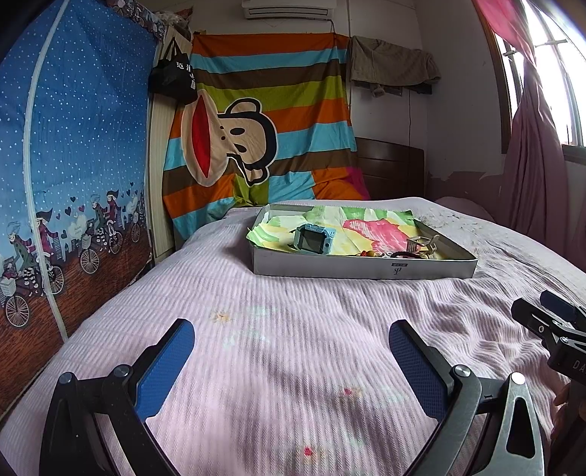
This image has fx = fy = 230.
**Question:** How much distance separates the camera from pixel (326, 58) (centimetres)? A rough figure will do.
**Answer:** Around 148 cm.

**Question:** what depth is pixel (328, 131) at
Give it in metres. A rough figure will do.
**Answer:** Around 1.52 m.

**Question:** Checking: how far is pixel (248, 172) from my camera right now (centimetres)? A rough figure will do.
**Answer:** Around 144 cm.

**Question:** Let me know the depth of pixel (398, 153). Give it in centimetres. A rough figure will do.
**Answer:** Around 167 cm.

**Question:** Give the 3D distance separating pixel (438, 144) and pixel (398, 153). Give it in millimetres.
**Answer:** Around 360 mm.

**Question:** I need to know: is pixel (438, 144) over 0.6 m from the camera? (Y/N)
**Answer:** Y.

